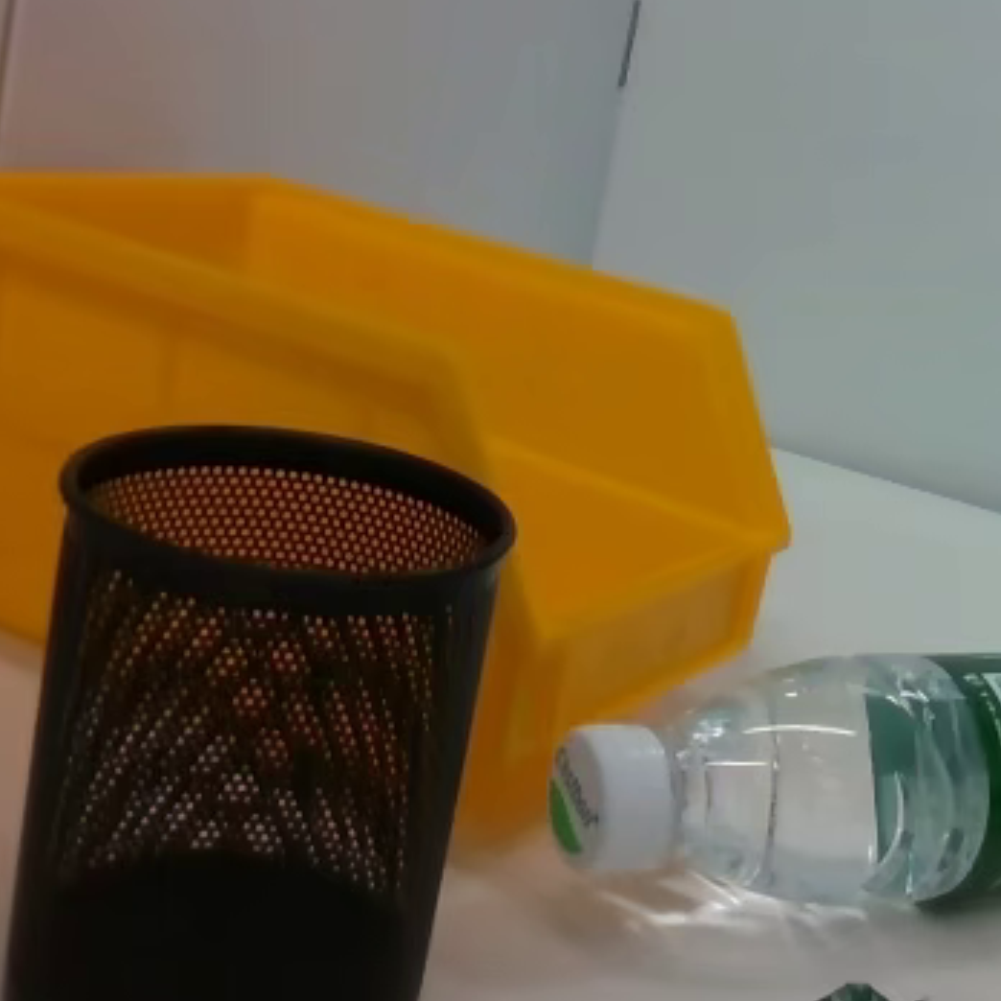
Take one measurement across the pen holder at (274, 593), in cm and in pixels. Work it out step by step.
True size: about 7.5 cm
Edge pixels: (40, 727), (460, 775)
Size in pixels = sqrt((460 - 40)^2 + (775 - 727)^2) = 423 px
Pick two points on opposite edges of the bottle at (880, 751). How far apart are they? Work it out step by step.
True size: about 5.9 cm
Edge pixels: (878, 656), (884, 898)
Size in pixels = sqrt((884 - 878)^2 + (898 - 656)^2) = 242 px
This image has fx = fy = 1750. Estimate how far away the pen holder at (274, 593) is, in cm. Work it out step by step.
Distance from the camera = focal length * true size / size in pixels = 1750 * 7.5 / 423 = 31.0 cm
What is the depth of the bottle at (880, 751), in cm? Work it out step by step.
Distance from the camera = focal length * true size / size in pixels = 1750 * 5.9 / 242 = 42.7 cm
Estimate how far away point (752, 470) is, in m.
0.542
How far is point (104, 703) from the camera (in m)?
0.307
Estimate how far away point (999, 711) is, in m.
0.438
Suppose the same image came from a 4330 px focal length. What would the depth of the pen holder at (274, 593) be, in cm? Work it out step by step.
Distance from the camera = focal length * true size / size in pixels = 4330 * 7.5 / 423 = 76.8 cm
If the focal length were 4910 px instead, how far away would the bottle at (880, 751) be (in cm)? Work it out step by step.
Distance from the camera = focal length * true size / size in pixels = 4910 * 5.9 / 242 = 119.7 cm
